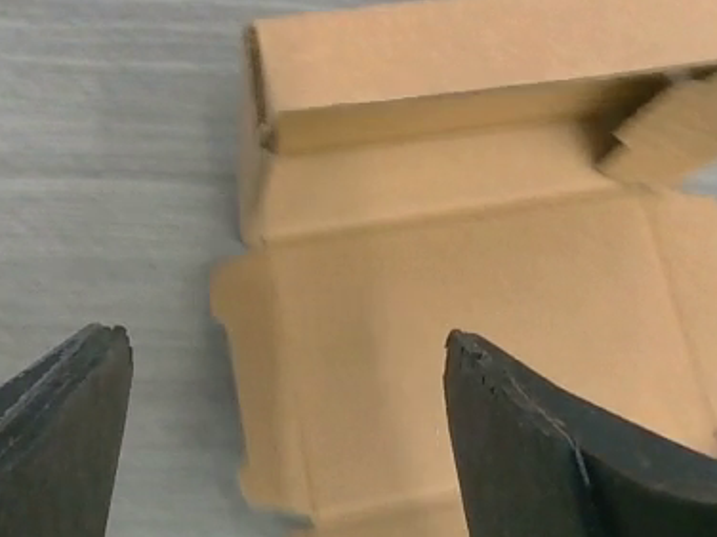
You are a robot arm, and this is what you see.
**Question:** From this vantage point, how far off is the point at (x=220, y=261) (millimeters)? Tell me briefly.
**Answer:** From the viewpoint of this photo, the point at (x=220, y=261) is 214 mm away.

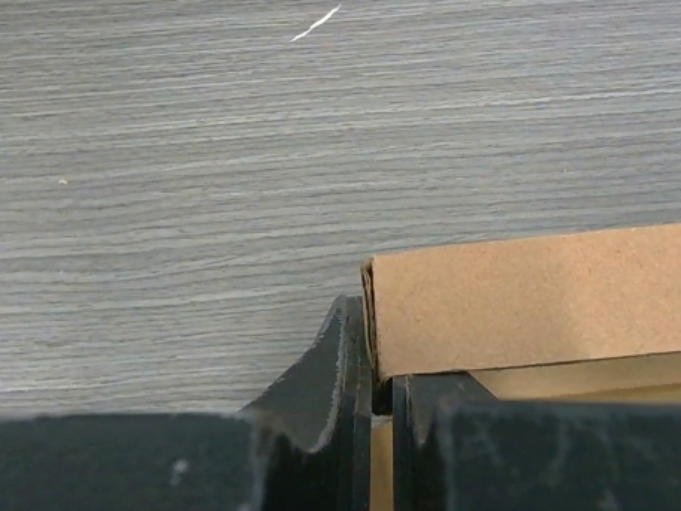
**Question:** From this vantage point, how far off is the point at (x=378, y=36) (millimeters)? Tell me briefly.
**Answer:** From the viewpoint of this photo, the point at (x=378, y=36) is 228 mm away.

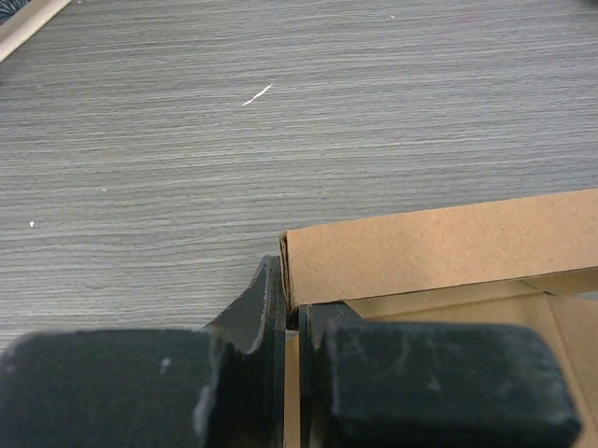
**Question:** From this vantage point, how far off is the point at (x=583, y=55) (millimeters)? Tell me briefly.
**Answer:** From the viewpoint of this photo, the point at (x=583, y=55) is 234 mm away.

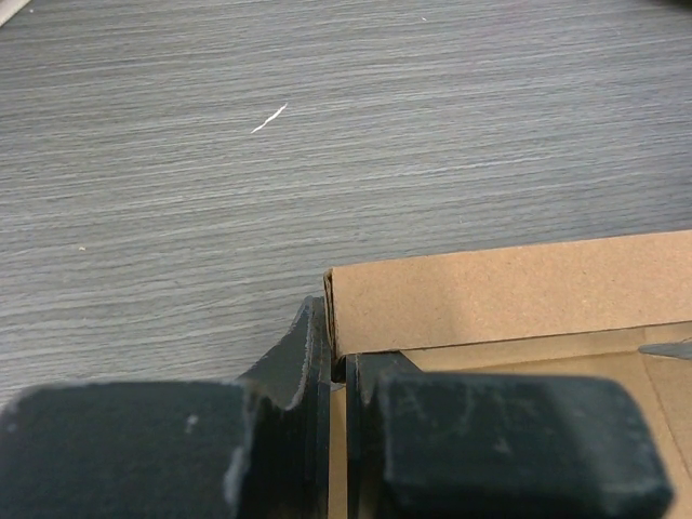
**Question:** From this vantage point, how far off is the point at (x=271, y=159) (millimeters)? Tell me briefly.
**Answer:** From the viewpoint of this photo, the point at (x=271, y=159) is 216 mm away.

